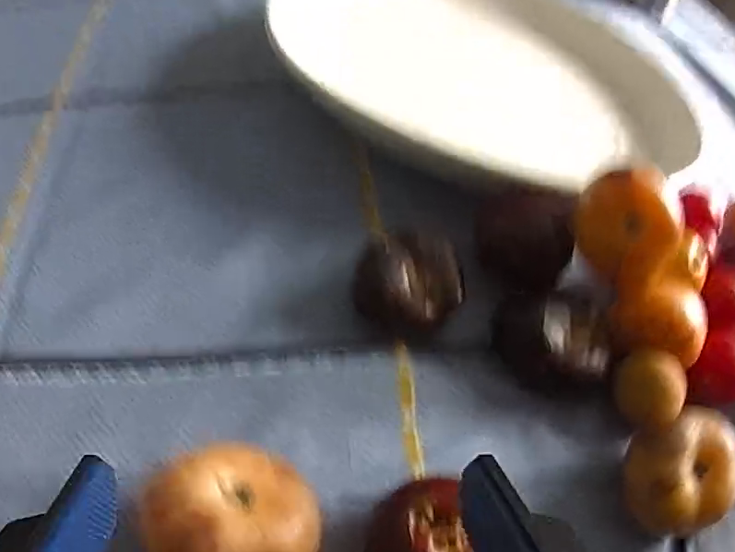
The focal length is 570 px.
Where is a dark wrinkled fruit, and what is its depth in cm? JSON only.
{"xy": [410, 281], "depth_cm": 19.0}
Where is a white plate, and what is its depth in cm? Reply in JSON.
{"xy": [456, 64], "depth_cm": 30.2}
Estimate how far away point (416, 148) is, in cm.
20.9
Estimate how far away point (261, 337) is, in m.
0.20
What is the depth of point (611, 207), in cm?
17.0
